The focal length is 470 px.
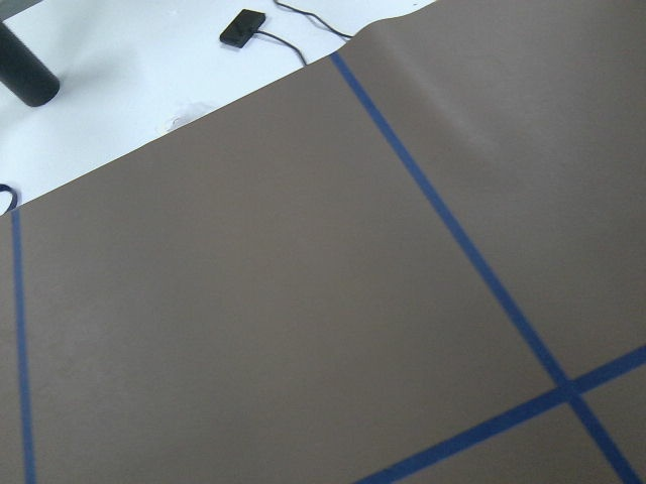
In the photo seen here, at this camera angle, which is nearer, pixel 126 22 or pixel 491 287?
pixel 491 287

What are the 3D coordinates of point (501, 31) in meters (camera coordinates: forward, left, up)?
(0.468, -0.178, 0.213)

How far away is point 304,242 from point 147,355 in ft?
0.538

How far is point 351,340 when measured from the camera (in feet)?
1.179

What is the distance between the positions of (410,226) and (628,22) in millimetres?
289

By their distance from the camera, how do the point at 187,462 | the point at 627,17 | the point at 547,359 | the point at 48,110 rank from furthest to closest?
the point at 48,110 → the point at 627,17 → the point at 187,462 → the point at 547,359

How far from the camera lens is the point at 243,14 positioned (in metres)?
0.750

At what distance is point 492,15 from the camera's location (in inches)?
18.98

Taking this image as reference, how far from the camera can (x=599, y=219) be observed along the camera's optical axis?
1.164 feet

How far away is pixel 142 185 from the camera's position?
1.620 ft

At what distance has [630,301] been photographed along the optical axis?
1.059 ft

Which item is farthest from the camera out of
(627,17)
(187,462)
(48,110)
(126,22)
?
(126,22)

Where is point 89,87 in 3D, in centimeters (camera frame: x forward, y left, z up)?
(77.1, 38.5, 25.9)

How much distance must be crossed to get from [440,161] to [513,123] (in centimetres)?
7.3

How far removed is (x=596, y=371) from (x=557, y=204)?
130 millimetres

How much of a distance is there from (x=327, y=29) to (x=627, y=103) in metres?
0.442

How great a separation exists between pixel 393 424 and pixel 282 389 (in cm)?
8.6

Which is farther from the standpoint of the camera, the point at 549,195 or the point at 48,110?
the point at 48,110

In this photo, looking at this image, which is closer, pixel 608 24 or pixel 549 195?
pixel 549 195

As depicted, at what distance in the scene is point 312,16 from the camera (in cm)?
72.3

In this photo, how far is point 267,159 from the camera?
0.466 metres

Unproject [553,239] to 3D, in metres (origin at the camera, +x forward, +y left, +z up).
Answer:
(0.356, -0.175, 0.003)

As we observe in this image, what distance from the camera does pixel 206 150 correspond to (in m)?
0.494
